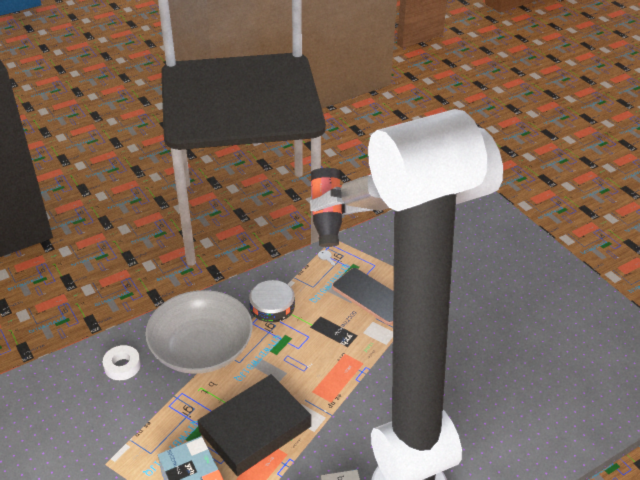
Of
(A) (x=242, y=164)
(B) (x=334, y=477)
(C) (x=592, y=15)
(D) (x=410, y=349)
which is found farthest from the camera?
(C) (x=592, y=15)

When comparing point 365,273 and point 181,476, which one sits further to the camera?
point 365,273

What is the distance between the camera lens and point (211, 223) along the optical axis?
106.98 inches

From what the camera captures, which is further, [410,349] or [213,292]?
[213,292]

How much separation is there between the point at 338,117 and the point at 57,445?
1997mm

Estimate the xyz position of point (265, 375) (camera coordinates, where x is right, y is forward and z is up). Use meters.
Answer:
(-0.096, 1.501, -0.238)

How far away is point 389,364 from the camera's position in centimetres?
152.2

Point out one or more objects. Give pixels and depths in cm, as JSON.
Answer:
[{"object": "phone", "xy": [366, 294], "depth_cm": 163.7}, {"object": "bottle", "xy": [328, 215], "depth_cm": 126.8}]

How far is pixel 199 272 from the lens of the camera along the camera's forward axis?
255.4 cm

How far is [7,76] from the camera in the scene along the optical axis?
226.4 cm

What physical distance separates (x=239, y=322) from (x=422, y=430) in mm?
503

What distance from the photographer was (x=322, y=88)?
313.8cm

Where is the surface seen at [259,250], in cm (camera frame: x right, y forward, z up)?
(-18.6, 262.7, -3.2)

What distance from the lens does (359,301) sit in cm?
162.3

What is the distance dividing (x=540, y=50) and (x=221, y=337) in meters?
2.446

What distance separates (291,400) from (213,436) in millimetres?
142

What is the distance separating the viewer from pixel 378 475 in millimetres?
1316

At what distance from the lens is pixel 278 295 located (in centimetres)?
159.6
